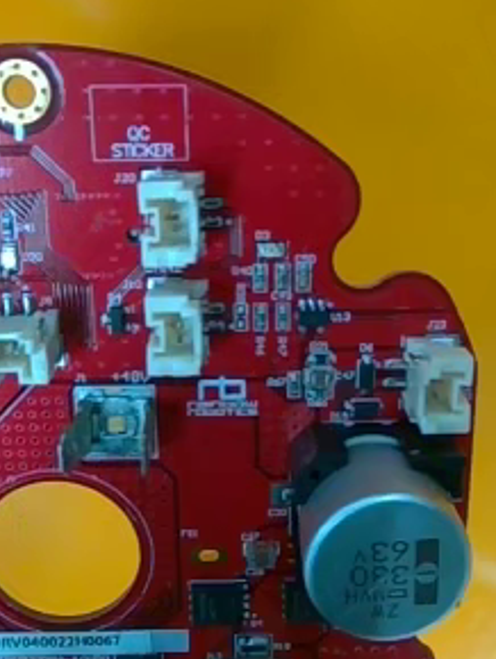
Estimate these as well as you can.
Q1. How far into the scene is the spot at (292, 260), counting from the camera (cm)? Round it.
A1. 10cm

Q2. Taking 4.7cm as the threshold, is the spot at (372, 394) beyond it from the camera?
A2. yes

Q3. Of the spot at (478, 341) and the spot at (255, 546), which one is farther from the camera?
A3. the spot at (478, 341)

